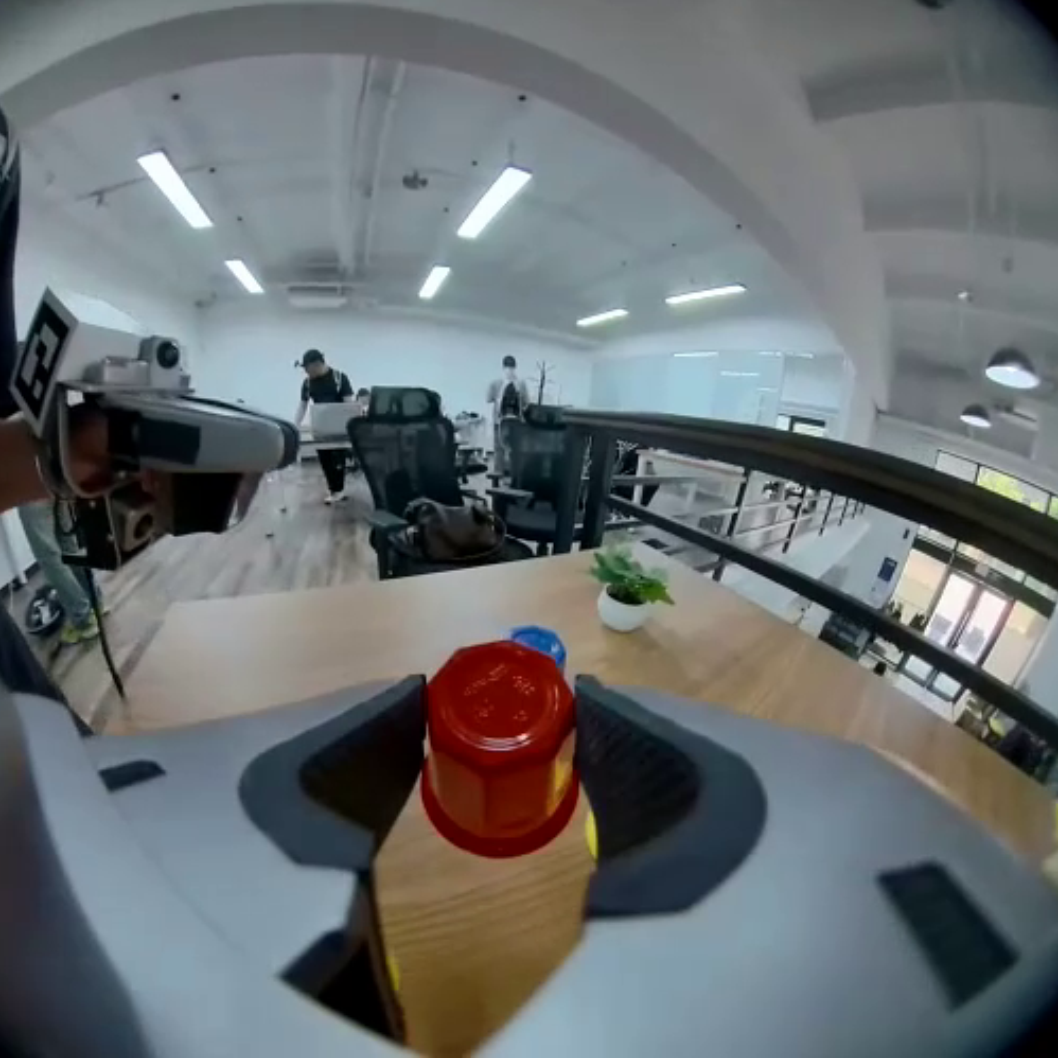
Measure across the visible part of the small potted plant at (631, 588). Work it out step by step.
Actual size: about 8.9 cm
Edge pixels: (625, 550), (638, 625)
Size in pixels = sqrt((638 - 625)^2 + (625 - 550)^2) = 76 px
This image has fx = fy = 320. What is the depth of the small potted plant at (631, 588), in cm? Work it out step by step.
Depth = focal length * actual size / size in pixels = 320 * 8.9 / 76 = 37.5 cm
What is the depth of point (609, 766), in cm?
7.2
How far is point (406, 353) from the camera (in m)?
5.145
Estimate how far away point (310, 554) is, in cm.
220.3
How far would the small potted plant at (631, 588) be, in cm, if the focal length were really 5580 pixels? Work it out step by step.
Depth = focal length * actual size / size in pixels = 5580 * 8.9 / 76 = 653.4 cm
